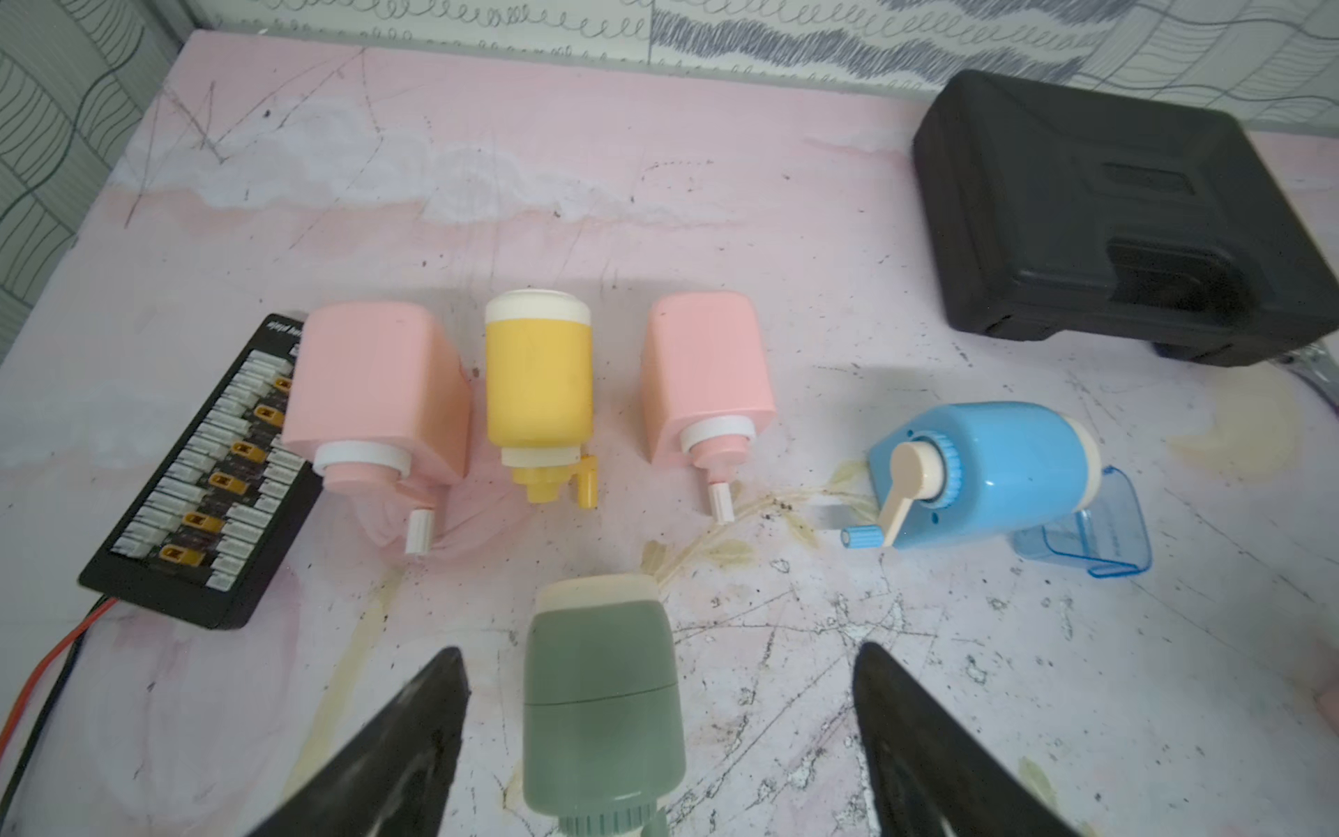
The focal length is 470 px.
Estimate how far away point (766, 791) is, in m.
0.218
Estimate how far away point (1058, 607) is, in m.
0.265
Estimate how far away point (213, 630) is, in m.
0.220
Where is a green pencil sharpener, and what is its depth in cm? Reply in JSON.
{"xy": [602, 759], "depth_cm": 14.8}
